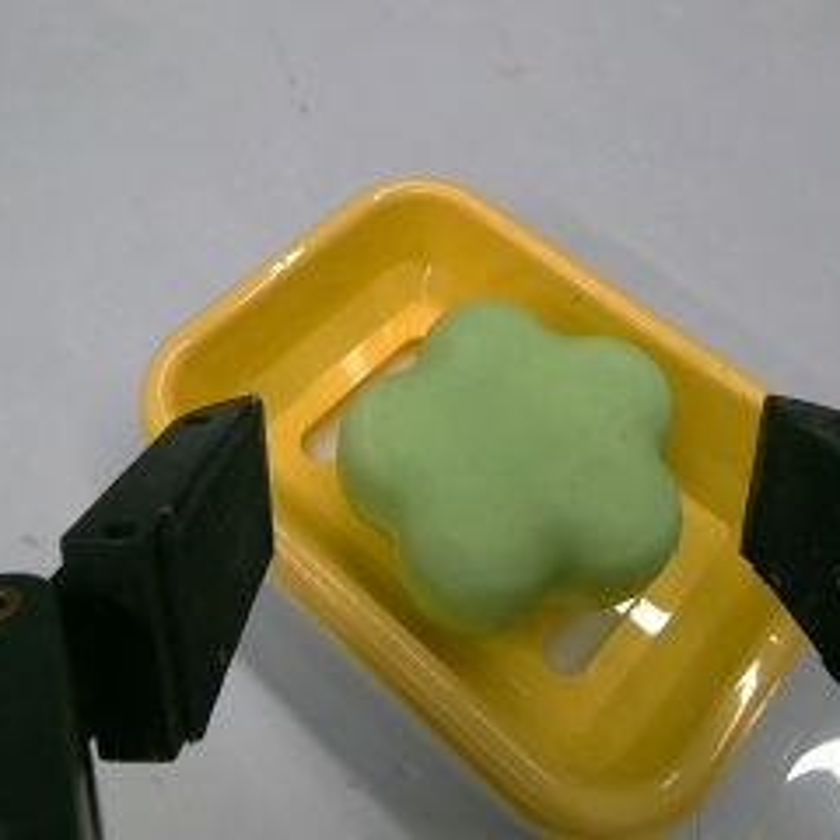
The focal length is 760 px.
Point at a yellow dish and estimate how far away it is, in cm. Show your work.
Position in the image: (600, 743)
Endpoints: (279, 256), (757, 709)
Size in pixels = √((757 - 279)² + (709 - 256)²) = 659 px
Physical size ≈ 12.7 cm
Depth = focal length × physical size / size in pixels = 760 × 12.7 / 659 = 14.6 cm
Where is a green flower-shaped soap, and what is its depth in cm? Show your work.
Position in the image: (498, 449)
Endpoints: (348, 495), (665, 426)
Size in pixels = √((665 - 348)² + (495 - 426)²) = 324 px
Physical size ≈ 6.0 cm
Depth = focal length × physical size / size in pixels = 760 × 6.0 / 324 = 14.1 cm
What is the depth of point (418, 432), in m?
0.135
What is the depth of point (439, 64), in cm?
25.5
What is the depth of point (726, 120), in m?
0.245
